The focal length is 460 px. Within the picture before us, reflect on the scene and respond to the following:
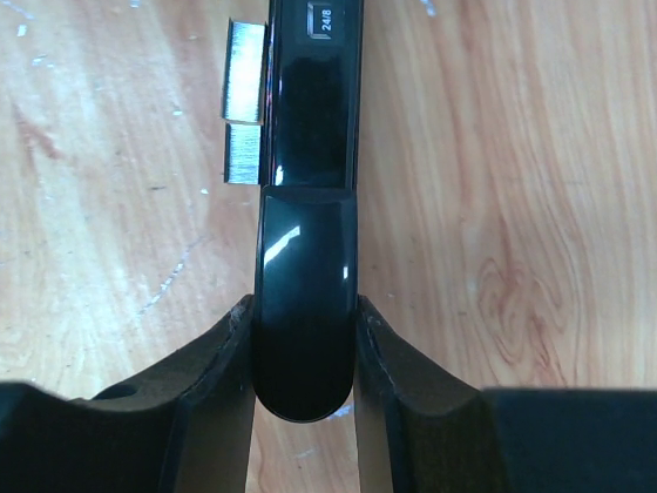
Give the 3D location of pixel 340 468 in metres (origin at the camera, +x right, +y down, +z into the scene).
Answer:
(0.005, 0.094, 0.192)

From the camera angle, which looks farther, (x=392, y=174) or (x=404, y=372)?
(x=392, y=174)

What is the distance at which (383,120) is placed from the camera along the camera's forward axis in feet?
0.556

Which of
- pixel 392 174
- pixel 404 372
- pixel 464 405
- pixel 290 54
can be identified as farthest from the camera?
pixel 392 174

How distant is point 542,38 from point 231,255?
0.142 m

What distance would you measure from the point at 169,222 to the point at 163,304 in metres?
0.032

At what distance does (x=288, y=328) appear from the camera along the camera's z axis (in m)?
0.123

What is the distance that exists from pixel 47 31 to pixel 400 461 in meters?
0.179

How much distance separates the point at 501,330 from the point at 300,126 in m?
0.119

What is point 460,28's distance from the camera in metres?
0.166

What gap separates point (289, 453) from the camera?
189 millimetres

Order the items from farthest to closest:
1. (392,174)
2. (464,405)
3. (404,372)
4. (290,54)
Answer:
(392,174), (290,54), (404,372), (464,405)

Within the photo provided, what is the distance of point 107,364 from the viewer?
0.179 m

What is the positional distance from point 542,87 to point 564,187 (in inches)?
1.54

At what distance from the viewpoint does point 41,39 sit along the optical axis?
0.519 feet

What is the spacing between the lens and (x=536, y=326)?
7.34 inches

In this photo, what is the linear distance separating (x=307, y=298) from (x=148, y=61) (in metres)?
0.106

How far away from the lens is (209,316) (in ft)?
0.584

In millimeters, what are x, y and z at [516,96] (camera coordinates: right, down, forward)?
(71, -56, 171)

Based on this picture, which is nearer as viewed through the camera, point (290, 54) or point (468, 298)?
point (290, 54)

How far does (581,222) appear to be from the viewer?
0.592 ft

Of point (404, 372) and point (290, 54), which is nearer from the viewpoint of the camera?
point (404, 372)

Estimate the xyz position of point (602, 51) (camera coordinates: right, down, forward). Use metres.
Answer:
(0.103, -0.073, 0.170)
